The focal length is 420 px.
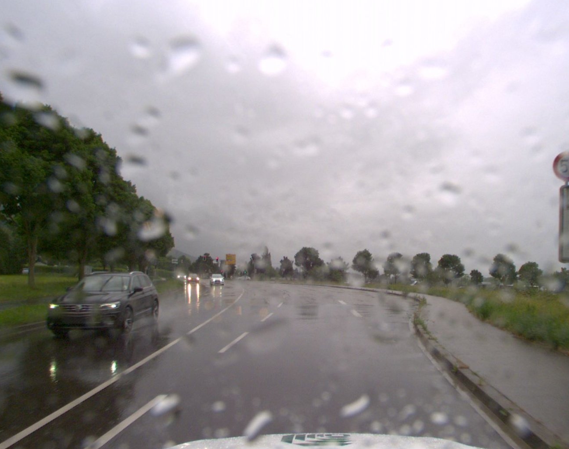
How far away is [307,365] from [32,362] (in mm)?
26115

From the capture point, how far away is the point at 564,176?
8.16 meters

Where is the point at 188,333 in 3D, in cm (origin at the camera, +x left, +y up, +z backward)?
(247, -284, -1095)

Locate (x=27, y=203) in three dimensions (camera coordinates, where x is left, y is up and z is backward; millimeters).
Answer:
(16021, 1103, -27960)

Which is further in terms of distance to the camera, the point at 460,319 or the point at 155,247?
the point at 155,247

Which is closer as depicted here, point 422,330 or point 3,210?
point 422,330

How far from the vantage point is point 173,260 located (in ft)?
201

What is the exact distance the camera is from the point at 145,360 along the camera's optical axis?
24.6ft

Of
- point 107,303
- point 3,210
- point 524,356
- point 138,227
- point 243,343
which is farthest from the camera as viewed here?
point 138,227

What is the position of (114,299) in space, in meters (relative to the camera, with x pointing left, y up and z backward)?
(4.47, -2.01, -11.34)

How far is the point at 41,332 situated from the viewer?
13.2 meters

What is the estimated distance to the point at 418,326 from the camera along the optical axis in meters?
10.9

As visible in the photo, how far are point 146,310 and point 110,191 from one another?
24.8 m

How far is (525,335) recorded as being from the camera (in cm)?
826

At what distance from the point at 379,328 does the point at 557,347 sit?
490 cm

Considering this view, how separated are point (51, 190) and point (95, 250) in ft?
35.1

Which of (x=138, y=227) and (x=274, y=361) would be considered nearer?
(x=274, y=361)

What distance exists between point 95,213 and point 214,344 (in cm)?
2777

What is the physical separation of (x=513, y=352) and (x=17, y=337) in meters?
12.6

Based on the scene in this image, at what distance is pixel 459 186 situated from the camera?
356 inches

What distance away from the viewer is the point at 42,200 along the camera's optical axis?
27069mm

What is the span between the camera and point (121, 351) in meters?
11.2

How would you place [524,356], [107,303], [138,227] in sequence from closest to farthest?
[524,356]
[107,303]
[138,227]
